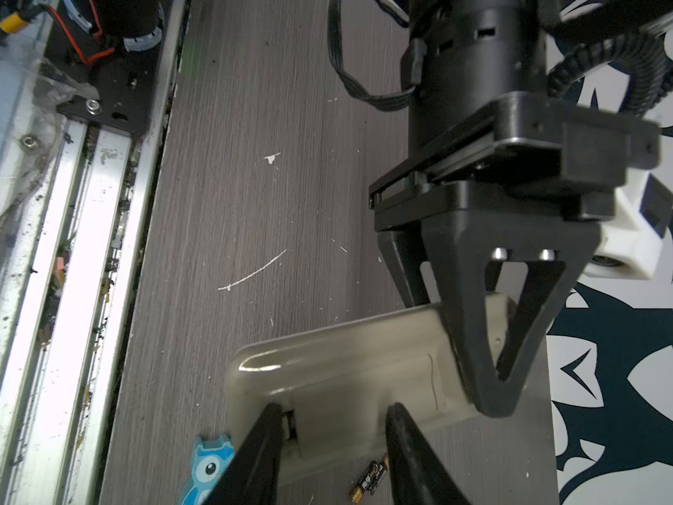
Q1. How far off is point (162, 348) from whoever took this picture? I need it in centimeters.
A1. 23.8 centimeters

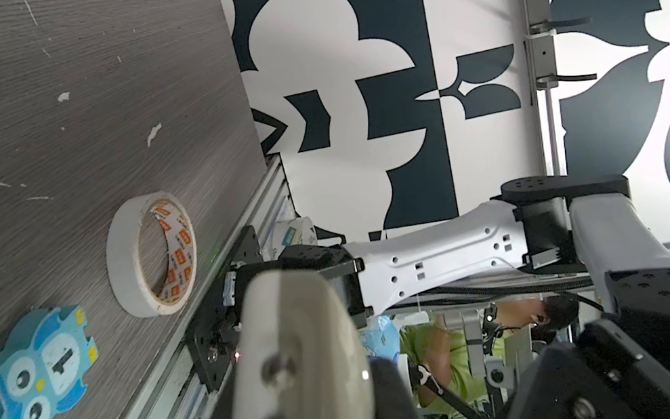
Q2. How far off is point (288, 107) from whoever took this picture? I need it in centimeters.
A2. 74.7 centimeters

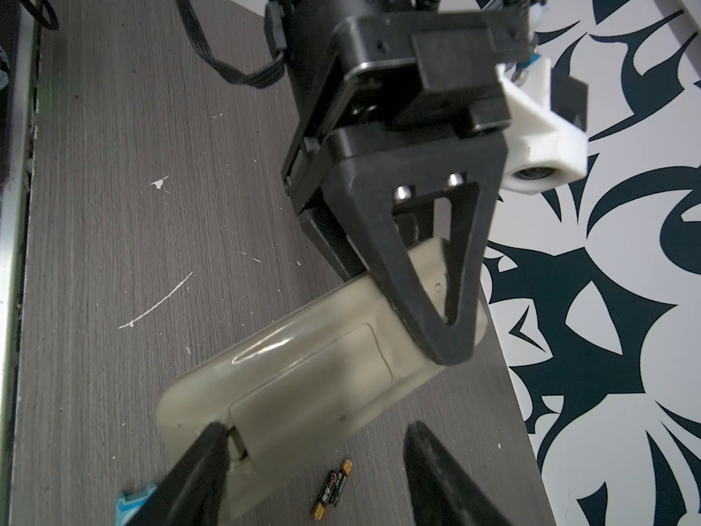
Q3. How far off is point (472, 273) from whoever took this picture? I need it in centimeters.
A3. 12.2 centimeters

